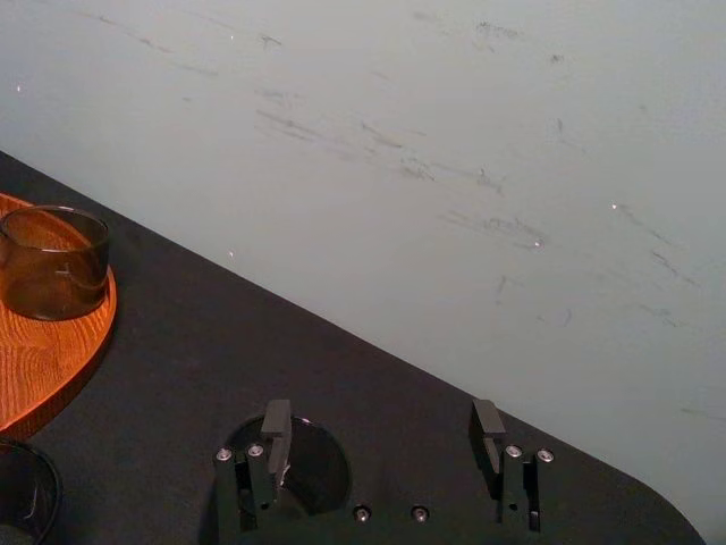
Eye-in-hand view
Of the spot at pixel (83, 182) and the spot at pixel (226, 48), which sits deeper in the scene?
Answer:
The spot at pixel (83, 182) is the more distant one.
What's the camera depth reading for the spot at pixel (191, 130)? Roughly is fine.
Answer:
Maybe 0.43 metres.
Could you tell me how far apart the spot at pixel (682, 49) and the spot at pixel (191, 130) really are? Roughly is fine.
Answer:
Close to 0.41 metres.
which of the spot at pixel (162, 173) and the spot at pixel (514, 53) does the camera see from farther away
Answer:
The spot at pixel (162, 173) is deeper.
